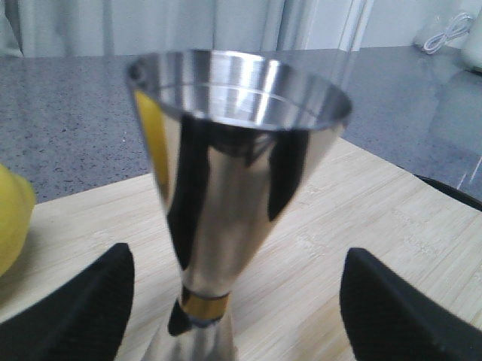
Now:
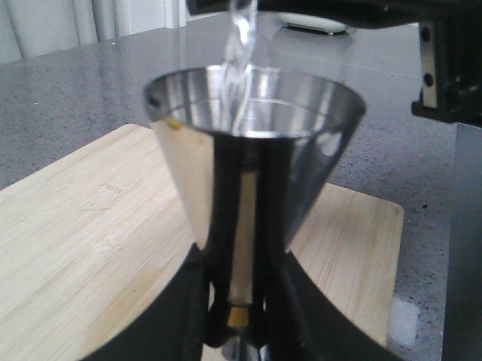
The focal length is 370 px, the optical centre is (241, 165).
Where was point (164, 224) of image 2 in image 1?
[368, 239]
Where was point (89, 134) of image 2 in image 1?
hidden
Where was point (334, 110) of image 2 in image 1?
moved
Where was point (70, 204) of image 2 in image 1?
hidden
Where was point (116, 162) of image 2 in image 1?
hidden
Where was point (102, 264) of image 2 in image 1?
[306, 259]
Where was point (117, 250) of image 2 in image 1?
[320, 250]
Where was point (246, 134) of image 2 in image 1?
moved
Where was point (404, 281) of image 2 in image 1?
out of view
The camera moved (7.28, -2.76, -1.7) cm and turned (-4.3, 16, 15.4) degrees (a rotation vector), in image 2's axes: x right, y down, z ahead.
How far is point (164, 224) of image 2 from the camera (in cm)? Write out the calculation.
Match in image 1: (368, 239)
Lens distortion: small
With the camera's turn undone = (368, 239) rotated by (4.3, -16, -15.4) degrees = (271, 187)
Shift in x = 271 - 164 = 107 px
Pixels from centre = 271 - 241 = 30 px
Depth = (focal length · move right - pixels from centre · move ahead) / shift = (370 · 7.28 - 30 · (-1.7)) / 107 = (2693.6 - (-51)) / 107 = 2744.6 / 107 = 25.7 cm
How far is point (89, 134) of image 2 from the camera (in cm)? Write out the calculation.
Match in image 1: hidden, so can't triangulate
Depth ≈ 40.0 cm
